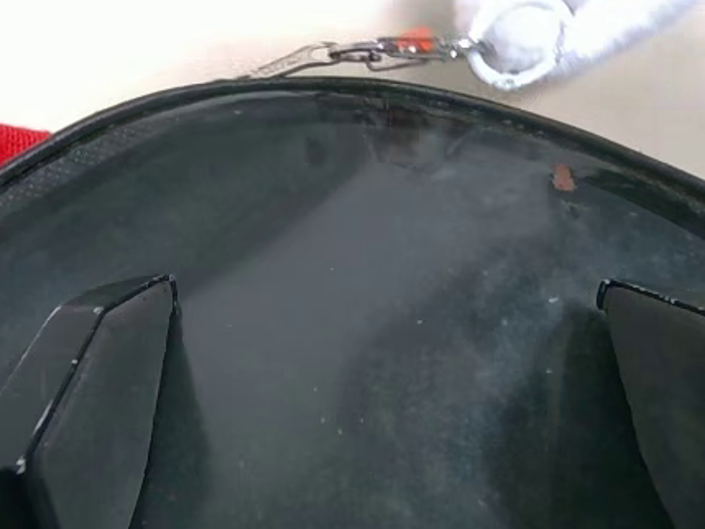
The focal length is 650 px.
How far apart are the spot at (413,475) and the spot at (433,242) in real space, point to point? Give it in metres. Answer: That's roughly 0.041 m.
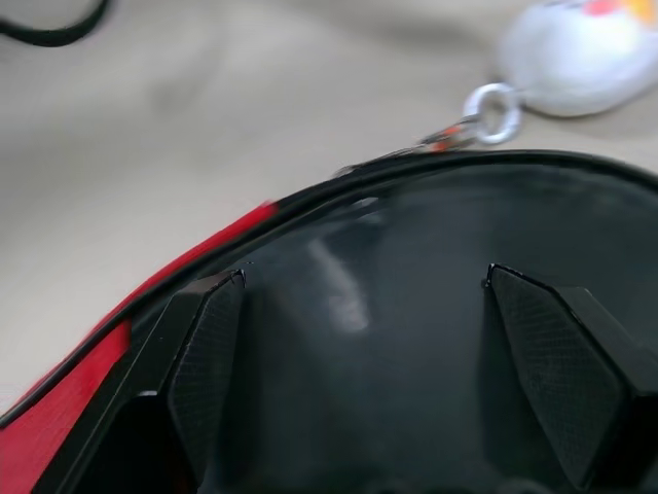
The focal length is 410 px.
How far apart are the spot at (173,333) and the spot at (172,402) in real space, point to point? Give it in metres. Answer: That's roughly 0.012 m.
